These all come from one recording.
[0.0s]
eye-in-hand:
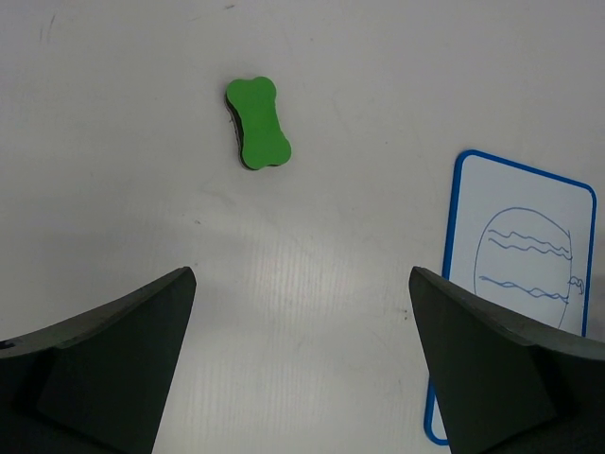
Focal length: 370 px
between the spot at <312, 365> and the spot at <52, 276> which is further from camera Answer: Looks like the spot at <312, 365>.
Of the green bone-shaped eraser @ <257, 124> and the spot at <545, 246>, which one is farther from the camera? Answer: My answer is the spot at <545, 246>.
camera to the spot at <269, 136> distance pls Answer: Close to 30.0 cm.
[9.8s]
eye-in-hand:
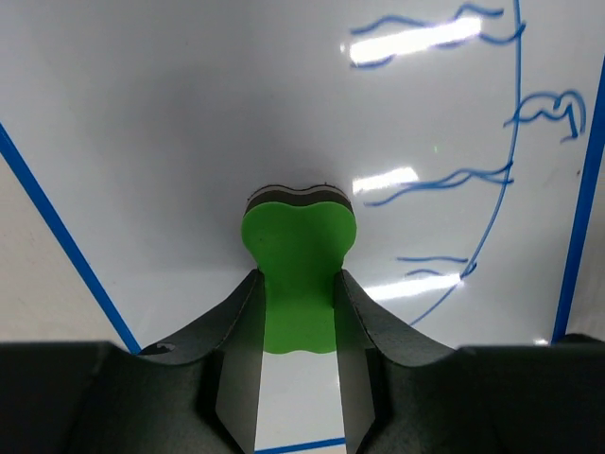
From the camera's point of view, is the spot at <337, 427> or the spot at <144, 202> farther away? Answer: My answer is the spot at <337, 427>.
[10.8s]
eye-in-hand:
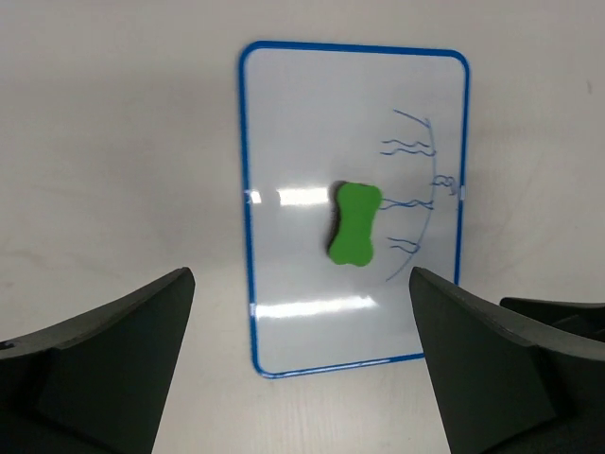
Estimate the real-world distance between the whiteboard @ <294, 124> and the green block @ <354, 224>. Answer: approx 10.2 cm
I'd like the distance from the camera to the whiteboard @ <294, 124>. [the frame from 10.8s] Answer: 32.0 cm.
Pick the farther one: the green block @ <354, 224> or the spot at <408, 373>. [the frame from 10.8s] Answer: It's the spot at <408, 373>.
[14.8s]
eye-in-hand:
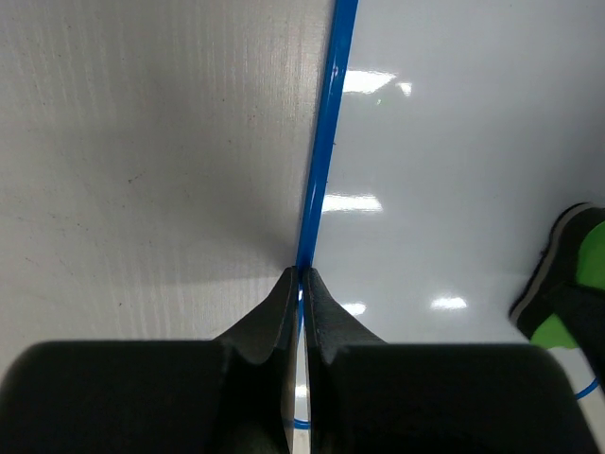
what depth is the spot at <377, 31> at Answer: Approximately 11.6 cm.
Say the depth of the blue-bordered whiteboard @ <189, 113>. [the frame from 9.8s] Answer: The camera is 12.9 cm from the blue-bordered whiteboard @ <189, 113>.
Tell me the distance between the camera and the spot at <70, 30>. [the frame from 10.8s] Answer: It's 27.7 cm away.
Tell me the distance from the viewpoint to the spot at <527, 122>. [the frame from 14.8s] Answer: Around 13.9 cm.
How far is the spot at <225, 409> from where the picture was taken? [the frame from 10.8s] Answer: Close to 35.1 cm.
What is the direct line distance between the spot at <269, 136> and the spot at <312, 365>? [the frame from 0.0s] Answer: I'd say 19.6 cm.
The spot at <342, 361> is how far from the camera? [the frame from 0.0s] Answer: Approximately 32.9 cm.
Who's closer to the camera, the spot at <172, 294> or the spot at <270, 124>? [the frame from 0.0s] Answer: It looks like the spot at <172, 294> is nearer.
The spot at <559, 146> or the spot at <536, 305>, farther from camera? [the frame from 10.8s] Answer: It would be the spot at <559, 146>.
